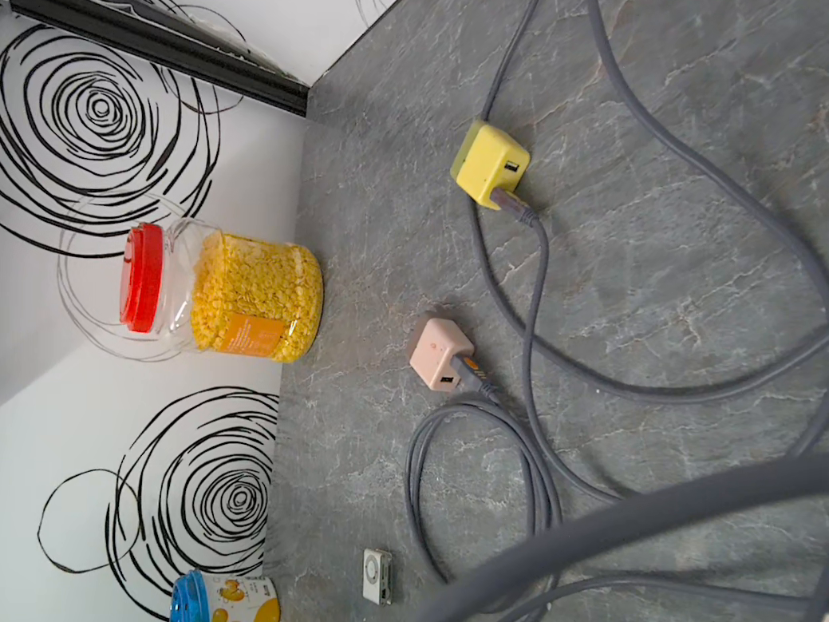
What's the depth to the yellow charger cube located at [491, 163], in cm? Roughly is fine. Roughly 36 centimeters
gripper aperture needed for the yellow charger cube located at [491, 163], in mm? Roughly 47 millimeters
